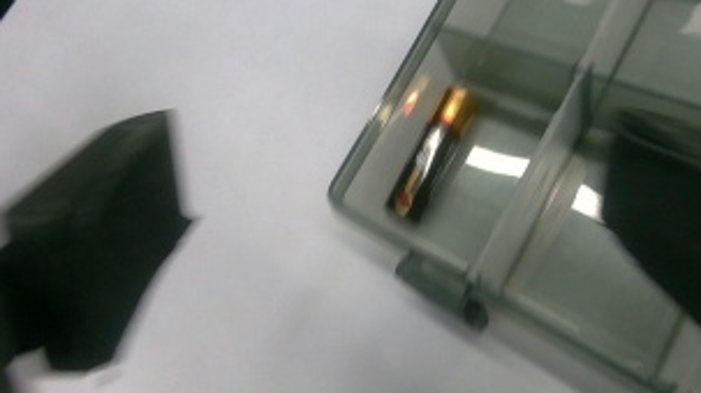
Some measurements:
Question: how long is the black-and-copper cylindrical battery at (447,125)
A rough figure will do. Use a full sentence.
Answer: The estimate for the length of the black-and-copper cylindrical battery at (447,125) is 5 cm.

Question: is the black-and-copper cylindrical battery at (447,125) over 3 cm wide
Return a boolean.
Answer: False

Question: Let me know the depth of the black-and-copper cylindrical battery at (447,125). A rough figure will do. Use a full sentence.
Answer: The distance from the camera to the black-and-copper cylindrical battery at (447,125) is 17 cm.

